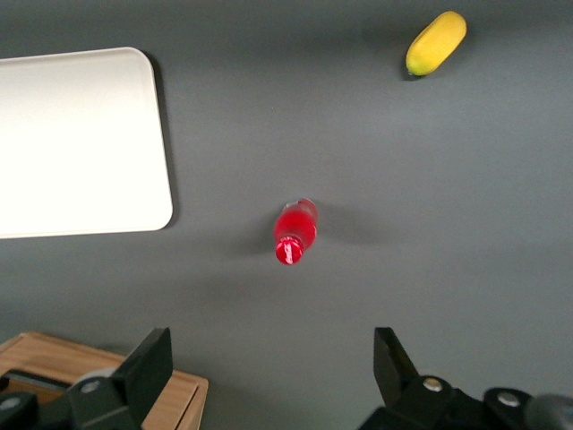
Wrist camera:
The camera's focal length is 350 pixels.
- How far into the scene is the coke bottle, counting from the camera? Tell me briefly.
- Roughly 14.8 inches.
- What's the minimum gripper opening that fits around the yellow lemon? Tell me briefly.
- Looks like 1.9 inches.
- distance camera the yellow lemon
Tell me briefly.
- Maybe 16.6 inches.
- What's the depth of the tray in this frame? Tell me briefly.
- Around 20.6 inches.
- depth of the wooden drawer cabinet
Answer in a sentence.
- I'd say 22.1 inches.
